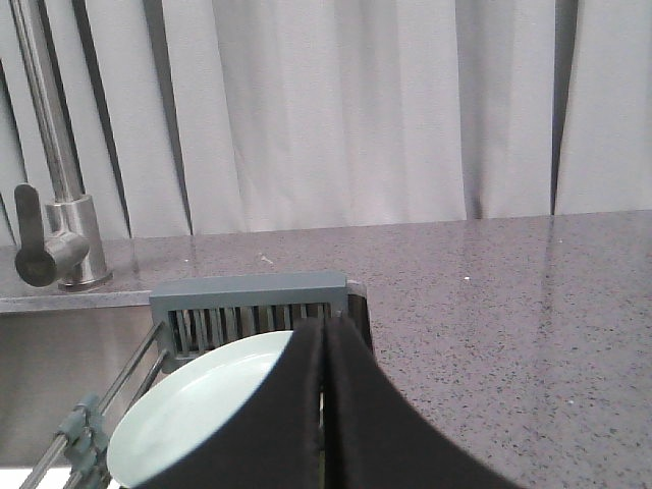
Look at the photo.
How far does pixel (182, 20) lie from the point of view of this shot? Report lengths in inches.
about 23 inches
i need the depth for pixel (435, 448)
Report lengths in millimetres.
about 68 millimetres
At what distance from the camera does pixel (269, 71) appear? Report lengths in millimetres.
about 607 millimetres
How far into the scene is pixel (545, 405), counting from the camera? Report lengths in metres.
about 0.30 metres
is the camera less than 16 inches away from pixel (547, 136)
no
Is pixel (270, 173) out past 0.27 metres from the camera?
yes
